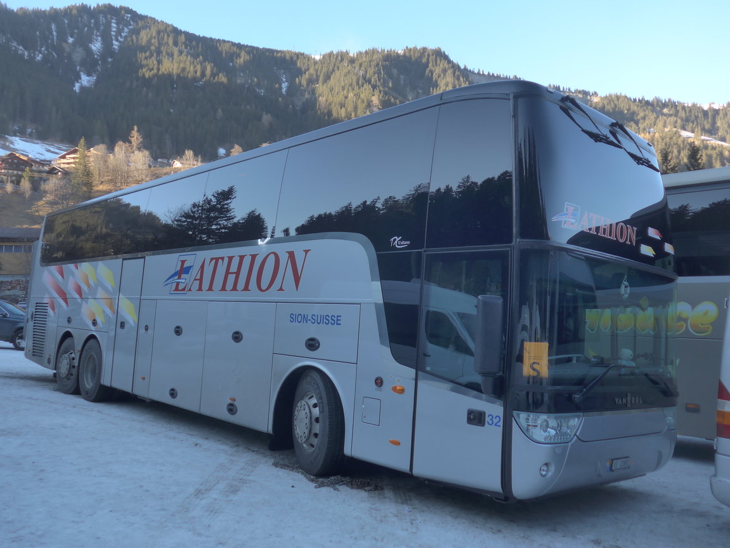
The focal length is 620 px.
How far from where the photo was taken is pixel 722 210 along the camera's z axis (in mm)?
8213

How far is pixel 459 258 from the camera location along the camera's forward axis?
5270mm

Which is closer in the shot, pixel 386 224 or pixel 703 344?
pixel 386 224

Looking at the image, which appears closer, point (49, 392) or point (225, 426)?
point (225, 426)

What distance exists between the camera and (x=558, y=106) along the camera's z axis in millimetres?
5278

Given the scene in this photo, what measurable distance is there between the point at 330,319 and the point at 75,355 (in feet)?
25.8

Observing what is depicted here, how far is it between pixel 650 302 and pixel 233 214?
5.25 metres

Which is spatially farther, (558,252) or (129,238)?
(129,238)

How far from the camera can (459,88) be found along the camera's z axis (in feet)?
18.7

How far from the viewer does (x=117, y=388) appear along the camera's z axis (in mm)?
11031

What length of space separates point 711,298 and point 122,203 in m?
9.65

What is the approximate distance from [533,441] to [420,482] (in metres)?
2.34

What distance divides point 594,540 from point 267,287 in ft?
14.5

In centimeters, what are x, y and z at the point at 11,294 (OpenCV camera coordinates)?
(-3349, 192, 5893)

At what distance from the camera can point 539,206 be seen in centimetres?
485

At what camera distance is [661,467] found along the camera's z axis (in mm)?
5813

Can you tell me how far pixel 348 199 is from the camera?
657 cm

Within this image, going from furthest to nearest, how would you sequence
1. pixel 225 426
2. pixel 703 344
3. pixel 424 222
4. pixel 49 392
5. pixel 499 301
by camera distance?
pixel 49 392
pixel 225 426
pixel 703 344
pixel 424 222
pixel 499 301

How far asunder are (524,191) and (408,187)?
4.43ft

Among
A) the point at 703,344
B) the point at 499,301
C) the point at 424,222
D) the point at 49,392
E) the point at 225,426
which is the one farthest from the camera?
the point at 49,392

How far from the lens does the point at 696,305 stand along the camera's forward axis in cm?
813

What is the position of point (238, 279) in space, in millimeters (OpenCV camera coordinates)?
(-1631, 73, 8053)

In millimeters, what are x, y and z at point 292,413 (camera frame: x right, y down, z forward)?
(-835, 1597, 7146)
